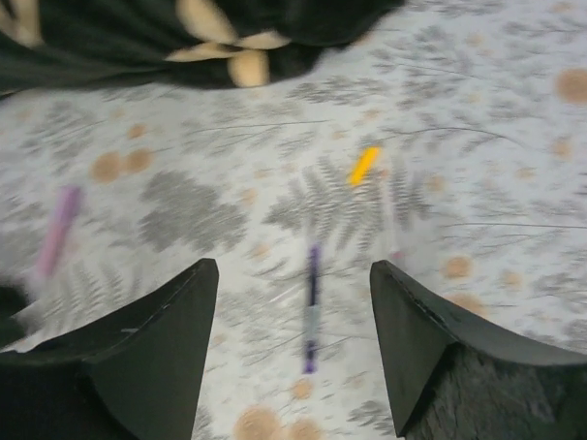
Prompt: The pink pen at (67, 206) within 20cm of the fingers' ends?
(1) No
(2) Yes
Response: 1

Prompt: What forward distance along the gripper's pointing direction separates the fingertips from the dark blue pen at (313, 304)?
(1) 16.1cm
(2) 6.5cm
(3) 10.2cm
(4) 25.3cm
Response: 3

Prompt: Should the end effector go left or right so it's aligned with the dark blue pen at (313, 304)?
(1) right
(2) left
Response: 1

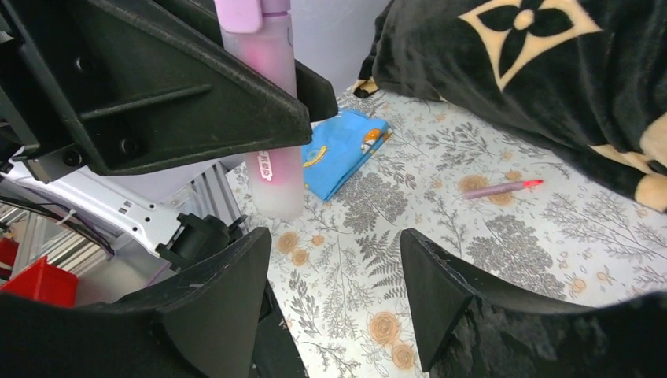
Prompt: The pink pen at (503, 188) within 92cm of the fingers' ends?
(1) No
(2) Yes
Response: 2

